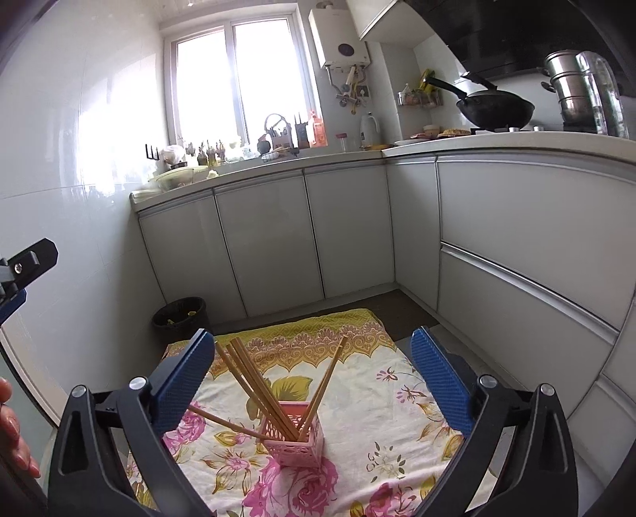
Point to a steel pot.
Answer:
[569,96]

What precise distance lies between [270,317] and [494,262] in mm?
1034

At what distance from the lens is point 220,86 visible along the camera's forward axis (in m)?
1.365

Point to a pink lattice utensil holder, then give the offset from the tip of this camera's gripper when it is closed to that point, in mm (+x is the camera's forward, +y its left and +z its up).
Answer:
(294, 436), offset (170, 30, -222)

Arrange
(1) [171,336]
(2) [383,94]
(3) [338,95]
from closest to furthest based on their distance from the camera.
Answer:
(1) [171,336], (2) [383,94], (3) [338,95]

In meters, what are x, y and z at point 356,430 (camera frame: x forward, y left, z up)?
(0.348, -0.074, -0.288)

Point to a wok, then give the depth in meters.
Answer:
(493, 107), 0.534 meters

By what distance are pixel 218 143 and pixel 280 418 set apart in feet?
5.442

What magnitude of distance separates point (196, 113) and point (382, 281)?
5.637 ft

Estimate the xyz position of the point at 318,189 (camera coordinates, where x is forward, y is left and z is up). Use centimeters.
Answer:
(107.7, -2.1, 33.2)

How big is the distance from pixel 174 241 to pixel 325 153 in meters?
1.108

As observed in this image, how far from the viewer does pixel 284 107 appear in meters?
1.498

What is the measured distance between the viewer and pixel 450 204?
73.2 cm

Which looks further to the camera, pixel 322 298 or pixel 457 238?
pixel 322 298

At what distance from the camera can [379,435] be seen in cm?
32.7

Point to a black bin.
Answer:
(181, 316)

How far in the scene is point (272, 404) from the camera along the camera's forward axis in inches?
12.22

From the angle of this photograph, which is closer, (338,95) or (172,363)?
(172,363)

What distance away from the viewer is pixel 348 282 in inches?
49.80

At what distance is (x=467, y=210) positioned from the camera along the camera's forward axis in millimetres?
661

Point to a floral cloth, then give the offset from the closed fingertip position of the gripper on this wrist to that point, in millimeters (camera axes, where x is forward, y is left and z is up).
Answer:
[378, 402], offset (265, -119, -224)

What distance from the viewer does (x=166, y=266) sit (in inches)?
40.43
